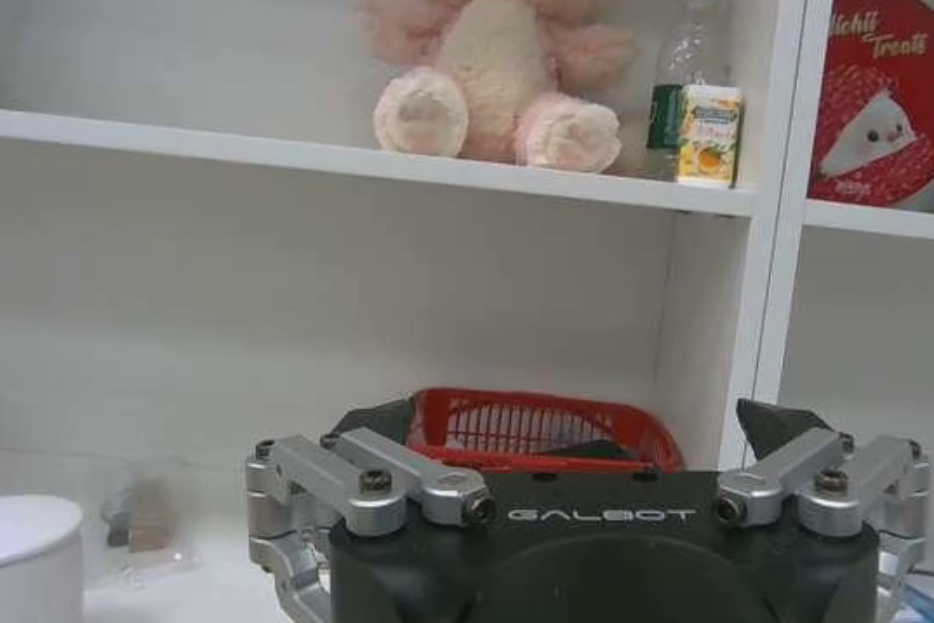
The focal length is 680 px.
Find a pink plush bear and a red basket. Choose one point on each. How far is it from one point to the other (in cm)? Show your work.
Pink plush bear: at (501, 40), depth ≈ 58.4 cm
Red basket: at (473, 428), depth ≈ 72.6 cm
Offset across the image ≈ 37.1 cm
Depth offset = 72.6 - 58.4 = 14.2 cm
Straight-line distance = √(offset across the image² + depth offset²) = √(37.1² + 14.2²) = 39.7 cm
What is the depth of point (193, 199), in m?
0.704
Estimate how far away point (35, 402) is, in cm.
71.6
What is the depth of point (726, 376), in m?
0.507
